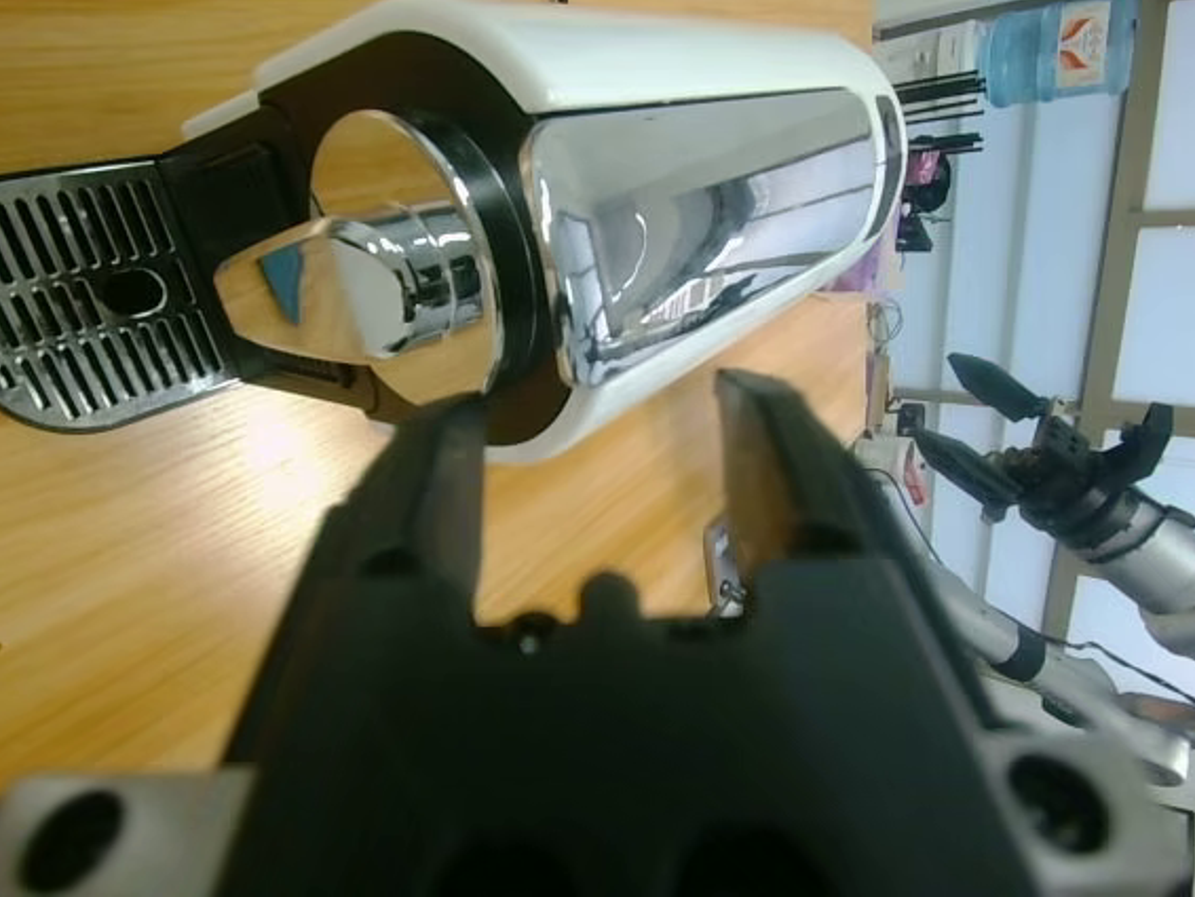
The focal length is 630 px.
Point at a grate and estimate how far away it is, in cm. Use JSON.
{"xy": [58, 285], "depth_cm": 19.9}
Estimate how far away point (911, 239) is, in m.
2.11
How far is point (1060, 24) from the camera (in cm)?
173.7
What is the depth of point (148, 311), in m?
0.22
